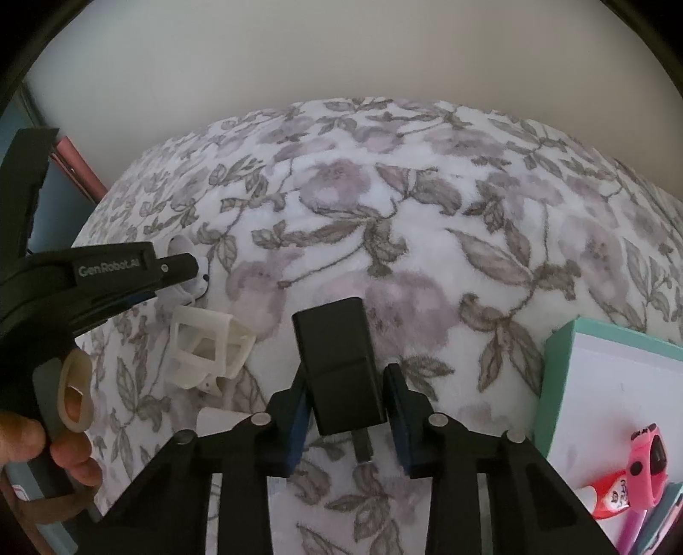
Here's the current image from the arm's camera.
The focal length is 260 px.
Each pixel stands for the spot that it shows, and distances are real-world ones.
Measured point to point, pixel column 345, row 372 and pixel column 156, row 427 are 0.156 meters apart.
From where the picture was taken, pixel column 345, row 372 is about 0.100 meters away.
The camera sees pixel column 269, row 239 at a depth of 0.183 meters.
